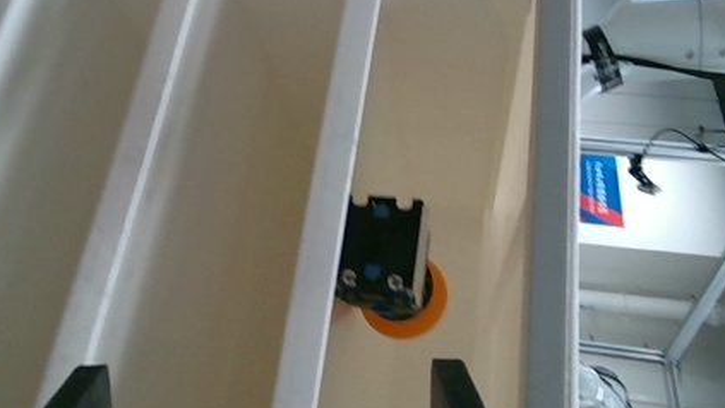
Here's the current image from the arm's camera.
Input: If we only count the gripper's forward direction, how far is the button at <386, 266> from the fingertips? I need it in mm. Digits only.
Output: 57
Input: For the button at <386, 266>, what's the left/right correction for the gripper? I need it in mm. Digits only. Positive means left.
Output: -34
